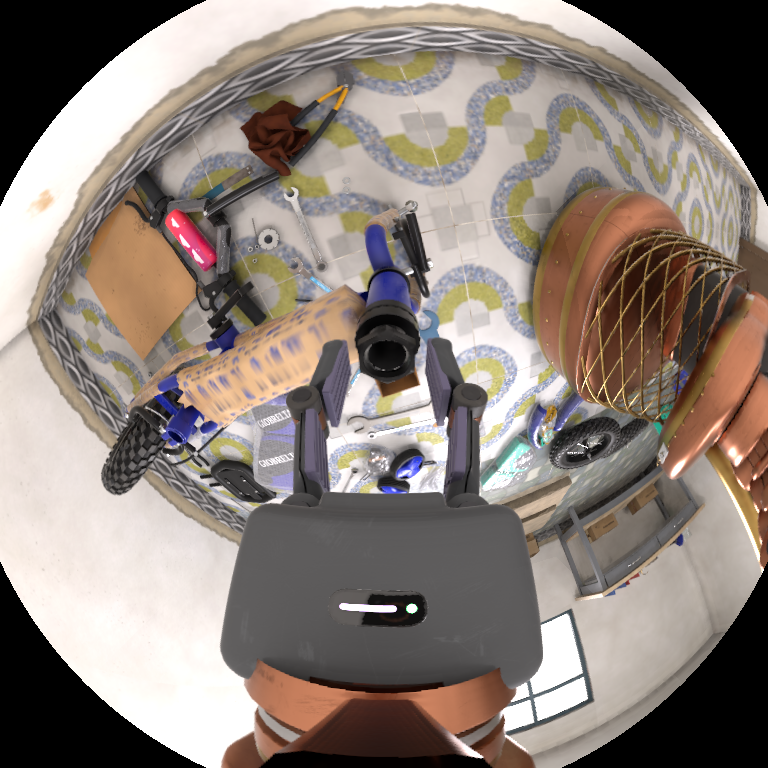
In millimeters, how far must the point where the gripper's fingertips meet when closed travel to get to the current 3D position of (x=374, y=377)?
17

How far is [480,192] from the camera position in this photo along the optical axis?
0.36 m

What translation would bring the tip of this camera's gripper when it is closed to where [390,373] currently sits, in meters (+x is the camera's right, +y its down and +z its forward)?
(0.002, 0.001, 0.018)

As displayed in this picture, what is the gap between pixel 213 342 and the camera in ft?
1.21

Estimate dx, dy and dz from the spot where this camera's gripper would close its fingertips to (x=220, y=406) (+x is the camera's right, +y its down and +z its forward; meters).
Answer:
(-0.187, 0.033, 0.111)

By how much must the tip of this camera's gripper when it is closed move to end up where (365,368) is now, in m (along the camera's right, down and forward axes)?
(-0.012, -0.002, 0.011)

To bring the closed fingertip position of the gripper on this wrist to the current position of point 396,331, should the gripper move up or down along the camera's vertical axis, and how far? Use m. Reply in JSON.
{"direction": "up", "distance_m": 0.021}

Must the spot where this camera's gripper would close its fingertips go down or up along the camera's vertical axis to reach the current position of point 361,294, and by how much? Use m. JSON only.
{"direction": "up", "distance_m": 0.071}

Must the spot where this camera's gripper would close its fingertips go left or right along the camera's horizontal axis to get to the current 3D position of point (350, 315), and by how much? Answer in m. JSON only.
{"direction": "left", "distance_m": 0.026}

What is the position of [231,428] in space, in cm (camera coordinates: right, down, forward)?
(-45.3, 13.2, 65.7)

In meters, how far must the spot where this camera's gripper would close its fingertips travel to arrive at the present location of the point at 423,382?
0.50

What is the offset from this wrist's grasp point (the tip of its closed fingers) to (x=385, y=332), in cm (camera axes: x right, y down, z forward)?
(-0.1, -2.0, -0.4)

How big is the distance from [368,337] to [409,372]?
0.03 meters

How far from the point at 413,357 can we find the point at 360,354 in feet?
0.10

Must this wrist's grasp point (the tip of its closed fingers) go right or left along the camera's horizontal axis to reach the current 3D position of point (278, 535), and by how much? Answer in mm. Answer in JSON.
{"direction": "left", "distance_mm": 26}

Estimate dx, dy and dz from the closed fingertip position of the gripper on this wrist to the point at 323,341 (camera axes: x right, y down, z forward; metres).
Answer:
(-0.048, -0.025, 0.052)

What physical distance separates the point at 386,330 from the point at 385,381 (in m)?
0.03

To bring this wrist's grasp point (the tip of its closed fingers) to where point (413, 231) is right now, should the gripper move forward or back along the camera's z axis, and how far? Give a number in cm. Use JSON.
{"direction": "forward", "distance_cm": 8.2}

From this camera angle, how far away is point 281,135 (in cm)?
24.1

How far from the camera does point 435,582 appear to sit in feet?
0.13
